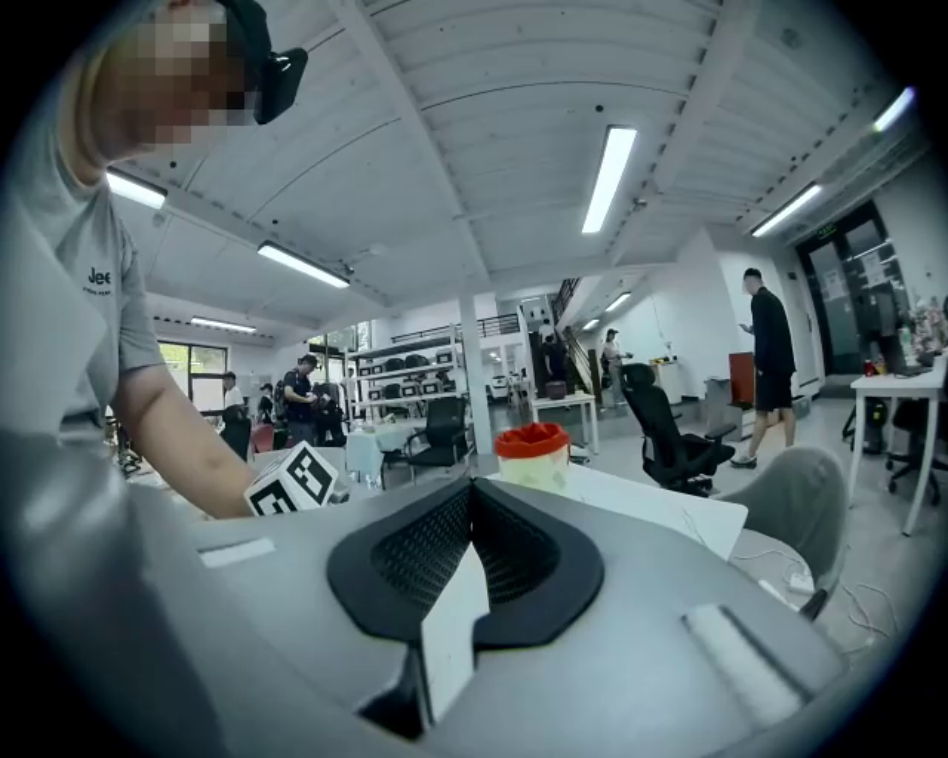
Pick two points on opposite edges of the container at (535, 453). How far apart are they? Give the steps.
Real size ~ 16.4 cm
Edges: (499, 458), (568, 458)
Apparent size = 568 - 499 = 69 px
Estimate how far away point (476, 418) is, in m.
3.448
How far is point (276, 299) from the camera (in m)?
2.963
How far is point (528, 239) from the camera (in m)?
2.691
